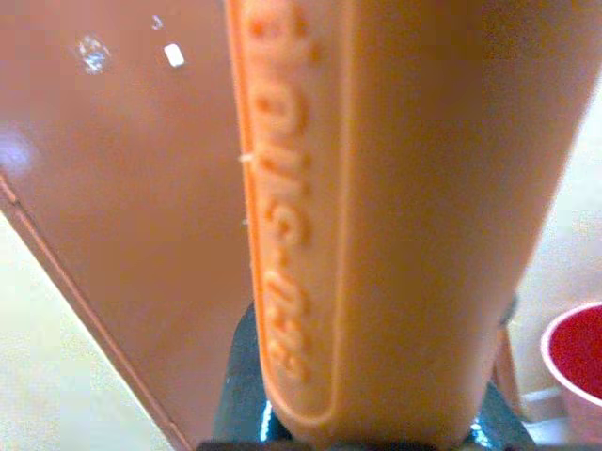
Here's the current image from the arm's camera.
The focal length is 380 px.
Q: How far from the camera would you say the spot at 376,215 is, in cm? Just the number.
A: 5.0
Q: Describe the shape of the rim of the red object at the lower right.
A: Round and curved
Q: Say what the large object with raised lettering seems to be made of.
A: Orange plastic
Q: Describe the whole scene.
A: A large orange object with raised lettering along its side fills the middle of the view, close to the camera. Behind it is a reddish-brown flat surface with a few small pale marks, next to a pale floor-like area. Part of a red, round-rimmed object shows at the lower right, and dark shapes sit at the bottom edge.
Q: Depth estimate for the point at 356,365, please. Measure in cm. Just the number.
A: 6.1
